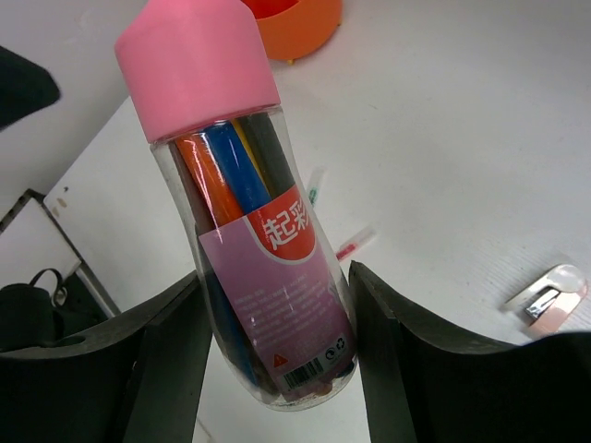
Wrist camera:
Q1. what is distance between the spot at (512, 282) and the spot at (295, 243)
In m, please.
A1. About 0.321 m, straight-line.

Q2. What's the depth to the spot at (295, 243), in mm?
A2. Roughly 108 mm.

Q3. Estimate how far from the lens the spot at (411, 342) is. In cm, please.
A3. The depth is 7.2 cm.

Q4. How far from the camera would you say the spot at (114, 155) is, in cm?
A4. Roughly 60.3 cm.

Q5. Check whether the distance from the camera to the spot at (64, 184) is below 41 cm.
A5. Nope.

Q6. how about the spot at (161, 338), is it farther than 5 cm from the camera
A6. Yep.

